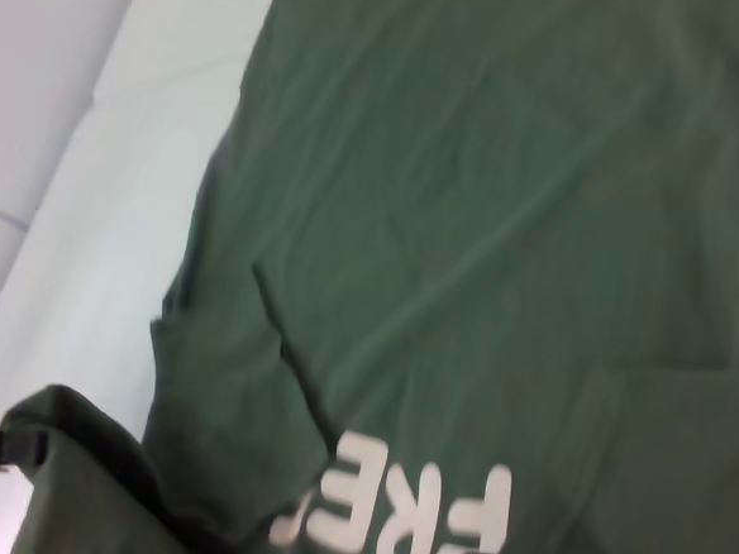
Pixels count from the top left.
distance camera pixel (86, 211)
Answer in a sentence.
Relative to the camera, pixel (86, 211) sits at a depth of 79.7cm.

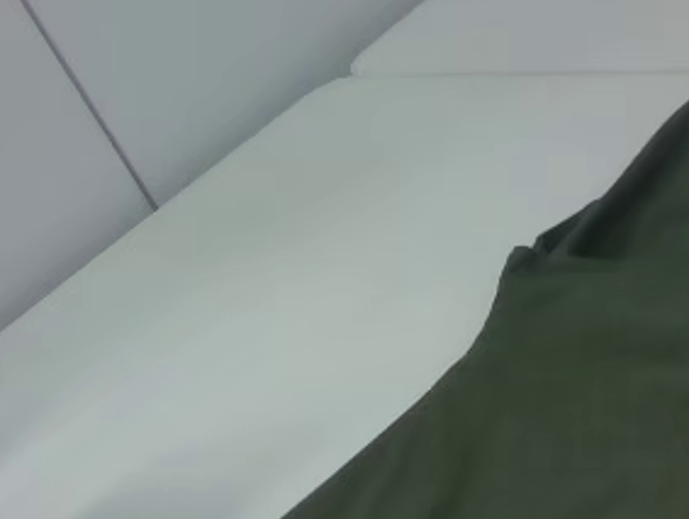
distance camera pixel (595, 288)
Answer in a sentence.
Relative to the camera, pixel (595, 288) sits at a depth of 59.4cm.

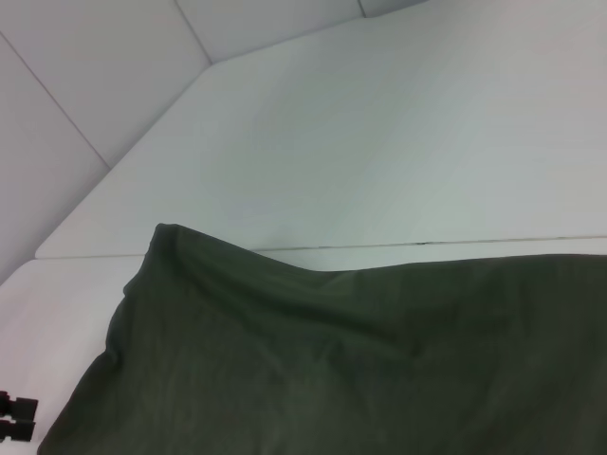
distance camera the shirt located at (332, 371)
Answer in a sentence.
Relative to the camera, the shirt located at (332, 371) sits at a depth of 45.0cm.

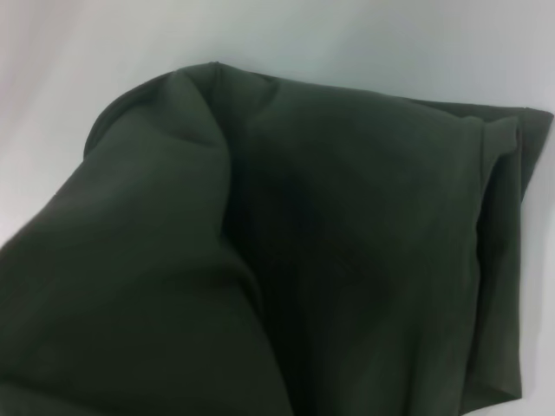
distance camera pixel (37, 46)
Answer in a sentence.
Relative to the camera, pixel (37, 46) sits at a depth of 49.8cm.

